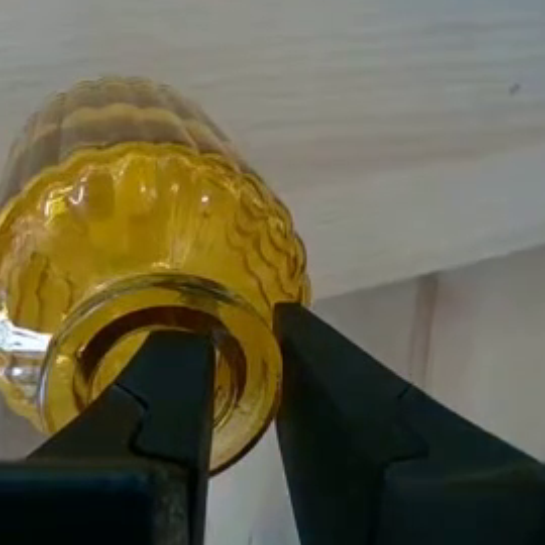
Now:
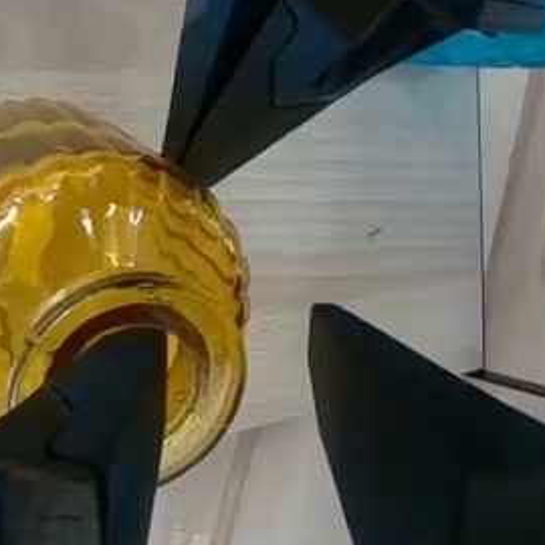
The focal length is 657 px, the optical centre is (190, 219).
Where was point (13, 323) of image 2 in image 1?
moved
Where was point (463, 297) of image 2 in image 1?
out of view
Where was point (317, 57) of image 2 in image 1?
moved
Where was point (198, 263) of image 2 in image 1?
moved
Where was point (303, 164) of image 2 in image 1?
[431, 32]
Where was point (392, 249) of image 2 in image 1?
[537, 103]
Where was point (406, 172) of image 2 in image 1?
[539, 29]
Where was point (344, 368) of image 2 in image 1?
on the gripper
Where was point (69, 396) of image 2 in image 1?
on the gripper
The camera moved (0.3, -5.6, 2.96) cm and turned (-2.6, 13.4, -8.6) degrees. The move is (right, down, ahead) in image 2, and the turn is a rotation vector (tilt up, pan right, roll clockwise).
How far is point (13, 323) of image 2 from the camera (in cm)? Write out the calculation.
Match in image 1: it moved, so can't triangulate
Estimated depth ≈ 10.2 cm
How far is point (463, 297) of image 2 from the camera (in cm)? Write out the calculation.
Match in image 1: out of view, so can't triangulate
Estimated depth ≈ 28.6 cm
